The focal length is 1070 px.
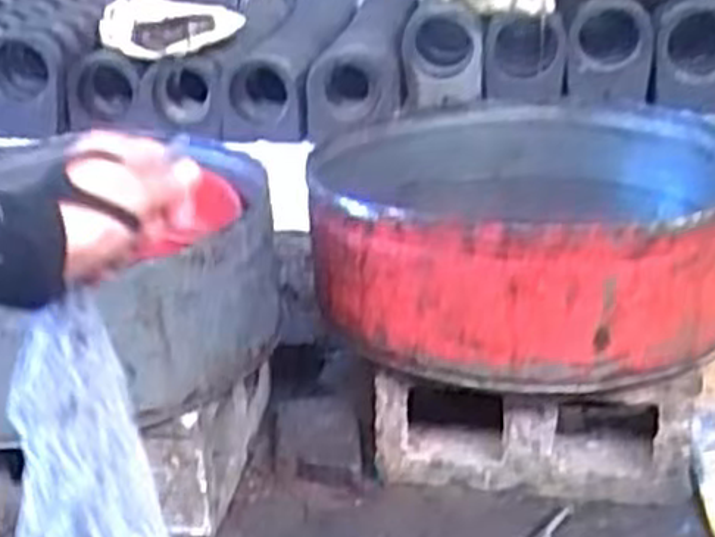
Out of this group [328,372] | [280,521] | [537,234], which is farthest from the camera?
[328,372]

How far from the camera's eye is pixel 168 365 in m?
1.195

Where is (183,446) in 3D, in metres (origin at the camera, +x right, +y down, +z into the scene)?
(-0.200, 0.204, 1.212)

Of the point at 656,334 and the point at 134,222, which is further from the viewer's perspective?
the point at 656,334

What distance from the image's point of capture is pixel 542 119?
5.305ft

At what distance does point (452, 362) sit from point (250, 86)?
68.59 inches

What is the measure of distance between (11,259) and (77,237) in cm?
4.6

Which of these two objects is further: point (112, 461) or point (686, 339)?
point (686, 339)

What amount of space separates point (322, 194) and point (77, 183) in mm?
781

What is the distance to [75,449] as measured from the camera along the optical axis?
0.519 metres

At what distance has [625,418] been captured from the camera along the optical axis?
140.8 centimetres

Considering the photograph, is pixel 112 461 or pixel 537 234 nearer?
pixel 112 461

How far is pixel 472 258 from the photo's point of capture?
45.94 inches

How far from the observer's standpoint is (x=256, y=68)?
277.0 cm

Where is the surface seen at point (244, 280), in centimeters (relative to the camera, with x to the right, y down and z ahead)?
(-13.2, 1.4, 124.7)

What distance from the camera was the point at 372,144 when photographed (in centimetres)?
159.0

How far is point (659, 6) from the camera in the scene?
281.2 cm

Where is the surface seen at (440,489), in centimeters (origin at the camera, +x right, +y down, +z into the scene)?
(10.2, 27.3, 133.5)

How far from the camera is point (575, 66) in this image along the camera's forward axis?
280.4cm

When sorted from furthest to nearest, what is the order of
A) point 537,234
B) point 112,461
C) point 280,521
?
1. point 280,521
2. point 537,234
3. point 112,461

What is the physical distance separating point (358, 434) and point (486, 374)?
0.767 ft

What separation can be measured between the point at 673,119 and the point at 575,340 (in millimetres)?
439

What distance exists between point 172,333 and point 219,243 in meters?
0.113
